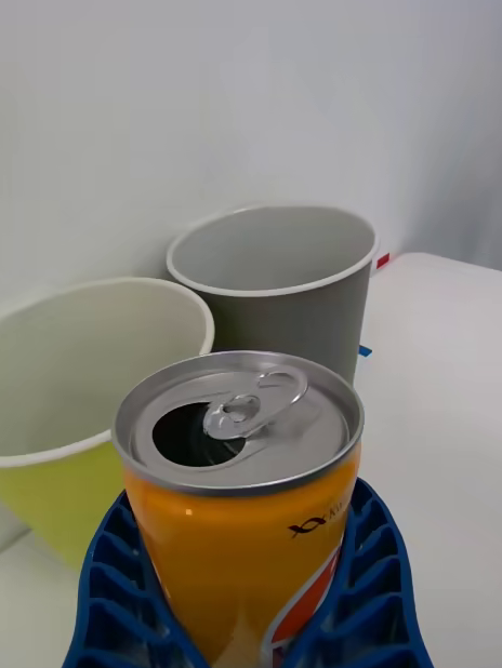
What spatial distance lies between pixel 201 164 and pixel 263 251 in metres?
0.123

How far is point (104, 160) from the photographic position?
0.375 metres

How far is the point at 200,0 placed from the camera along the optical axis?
1.265ft

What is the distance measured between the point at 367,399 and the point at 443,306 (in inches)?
9.68

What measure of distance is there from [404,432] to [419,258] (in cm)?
43.6

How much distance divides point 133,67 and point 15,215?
164 millimetres

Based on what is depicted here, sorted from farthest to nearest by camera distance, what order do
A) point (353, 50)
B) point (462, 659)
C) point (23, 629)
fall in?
point (353, 50) → point (23, 629) → point (462, 659)

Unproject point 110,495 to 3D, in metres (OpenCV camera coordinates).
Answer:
(-0.091, 0.105, 0.273)

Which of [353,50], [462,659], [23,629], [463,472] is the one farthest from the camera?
[353,50]

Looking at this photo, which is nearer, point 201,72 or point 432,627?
point 432,627

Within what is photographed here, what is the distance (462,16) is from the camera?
2.160ft

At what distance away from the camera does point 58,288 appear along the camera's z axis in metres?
0.384

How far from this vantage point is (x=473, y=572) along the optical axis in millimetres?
361

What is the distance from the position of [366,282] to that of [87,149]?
0.893ft

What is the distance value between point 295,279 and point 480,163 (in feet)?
2.074

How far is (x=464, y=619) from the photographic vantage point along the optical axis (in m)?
0.333

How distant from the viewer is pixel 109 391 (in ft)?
1.420

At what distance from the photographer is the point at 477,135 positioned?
2.741 feet

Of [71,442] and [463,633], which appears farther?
[71,442]

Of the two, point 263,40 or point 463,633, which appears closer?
point 463,633

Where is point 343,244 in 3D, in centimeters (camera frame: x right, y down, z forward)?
(10.3, -9.9, 47.4)

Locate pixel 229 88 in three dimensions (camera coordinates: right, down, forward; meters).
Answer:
(-0.022, -0.253, 0.438)

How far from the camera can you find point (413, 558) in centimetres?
37.7
